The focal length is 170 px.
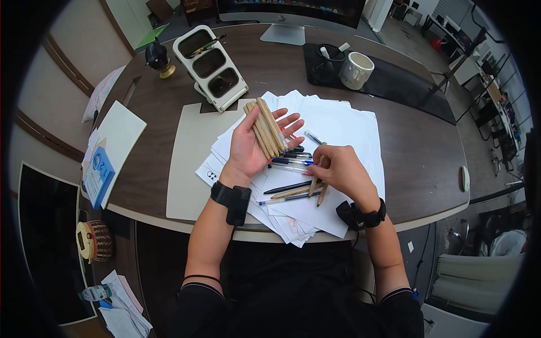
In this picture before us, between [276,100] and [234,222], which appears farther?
[276,100]

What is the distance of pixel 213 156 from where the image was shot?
0.389 m

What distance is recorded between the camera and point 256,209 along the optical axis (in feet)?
1.176

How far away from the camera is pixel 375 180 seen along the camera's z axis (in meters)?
0.375

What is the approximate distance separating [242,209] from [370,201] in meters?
0.220

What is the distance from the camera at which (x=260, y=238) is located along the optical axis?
0.357 meters

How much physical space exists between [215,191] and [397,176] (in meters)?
0.451

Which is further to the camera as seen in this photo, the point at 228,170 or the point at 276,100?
the point at 276,100

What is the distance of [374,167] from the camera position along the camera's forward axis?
380 millimetres

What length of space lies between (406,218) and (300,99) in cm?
45.0

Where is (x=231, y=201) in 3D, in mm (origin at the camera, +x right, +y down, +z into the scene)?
(-74, 52, 290)

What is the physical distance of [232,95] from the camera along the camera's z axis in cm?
40.8

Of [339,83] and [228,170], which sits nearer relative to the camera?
[228,170]

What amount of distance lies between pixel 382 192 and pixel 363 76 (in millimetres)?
322

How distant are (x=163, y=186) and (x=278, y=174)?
286 millimetres

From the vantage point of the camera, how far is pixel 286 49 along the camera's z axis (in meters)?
0.505

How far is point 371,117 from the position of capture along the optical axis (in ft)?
1.337

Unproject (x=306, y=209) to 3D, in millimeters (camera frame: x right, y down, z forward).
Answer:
(68, 82, 356)

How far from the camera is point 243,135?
0.962ft

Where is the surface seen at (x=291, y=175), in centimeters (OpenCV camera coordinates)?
(3.8, 1.0, 37.6)

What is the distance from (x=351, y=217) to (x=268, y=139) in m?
0.217
